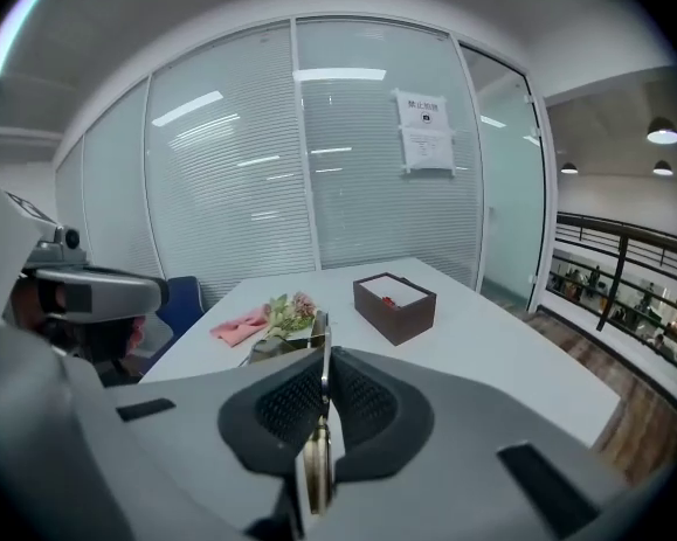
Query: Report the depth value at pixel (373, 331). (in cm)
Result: 44.8 cm
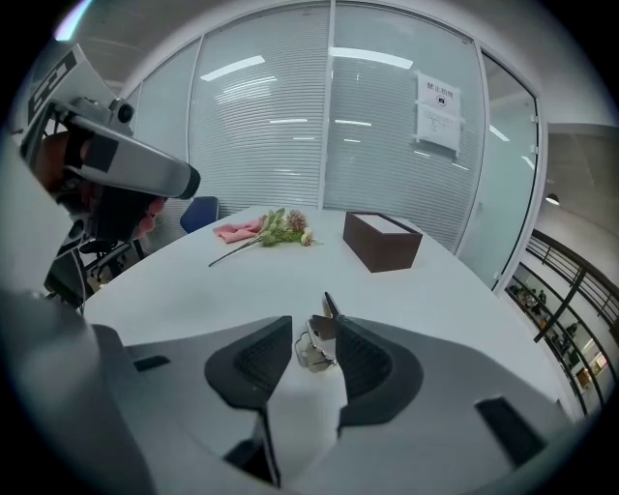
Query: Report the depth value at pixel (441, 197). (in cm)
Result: 76.1 cm
